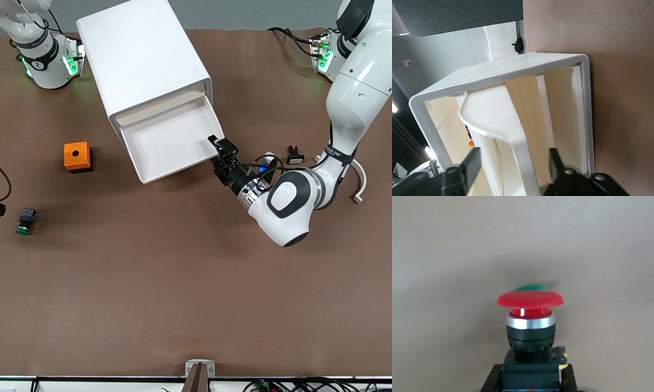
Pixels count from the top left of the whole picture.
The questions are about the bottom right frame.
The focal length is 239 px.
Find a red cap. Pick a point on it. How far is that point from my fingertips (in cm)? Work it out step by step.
Where the fingertips would meet: pixel (532, 376), depth ≈ 16.4 cm
Red cap: pixel (529, 299), depth ≈ 14.0 cm
Forward = object depth - fingertip depth = 14.0 - 16.4 = -2.4 cm
Right of the fingertips ≈ 0.0 cm
Down from the fingertips ≈ -5.4 cm
Straight-line distance = sqrt(forward^2 + right^2 + down^2) = sqrt((-2.4)^2 + 0.0^2 + (-5.4)^2) = 5.9 cm
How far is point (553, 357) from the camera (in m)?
0.144
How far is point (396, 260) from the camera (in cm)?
28.7
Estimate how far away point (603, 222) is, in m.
0.285
